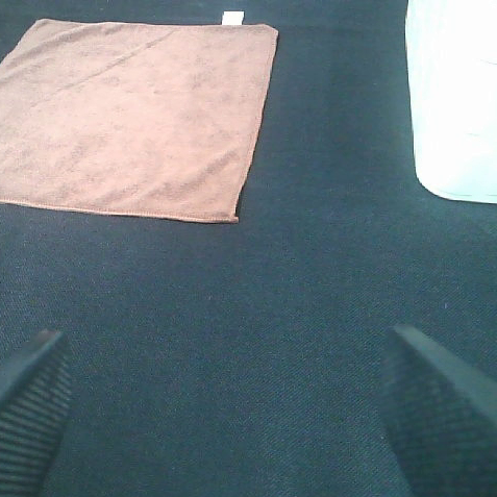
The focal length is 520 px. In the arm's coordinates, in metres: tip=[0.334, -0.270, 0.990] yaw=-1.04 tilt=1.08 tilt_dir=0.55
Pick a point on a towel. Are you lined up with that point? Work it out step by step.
Towel: pixel (108, 116)
Where the gripper would land if lowered vertically: below the picture
Offset right in the picture ≈ -0.104 m
Offset up in the picture ≈ 0.352 m
Picture right, in the arm's axes = (cos(yaw), sin(yaw)) = (cos(-1.04), sin(-1.04)) = (0.506, -0.862)
Picture up, in the arm's axes = (-sin(yaw), cos(yaw)) = (0.862, 0.506)
Move = offset right · picture right + offset up · picture up = -0.104 · (0.506, -0.862) + 0.352 · (0.862, 0.506) = (0.251, 0.268) m
New position = tip + move = (0.334, -0.270) + (0.251, 0.268) = (0.585, -0.002) m
Length of the move = √(0.251² + 0.268²) = 0.367 m
Lined up (within 0.02 m)? 0.367 ≥ 0.02, so no
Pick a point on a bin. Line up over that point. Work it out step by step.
Bin: pixel (482, 104)
Where the gripper would land if lowered vertically: below the picture
Offset right in the picture ≈ 0.168 m
Offset up in the picture ≈ 0.224 m
Picture right, in the arm's axes = (cos(yaw), sin(yaw)) = (cos(-1.04), sin(-1.04)) = (0.506, -0.862)
Picture up, in the arm's axes = (-sin(yaw), cos(yaw)) = (0.862, 0.506)
Move = offset right · picture right + offset up · picture up = 0.168 · (0.506, -0.862) + 0.224 · (0.862, 0.506) = (0.278, -0.031) m
New position = tip + move = (0.334, -0.270) + (0.278, -0.031) = (0.612, -0.301) m
Length of the move = √(0.278² + (-0.031)²) = 0.280 m
Lined up before the move (within 0.02 m)? 0.280 ≥ 0.02, so no
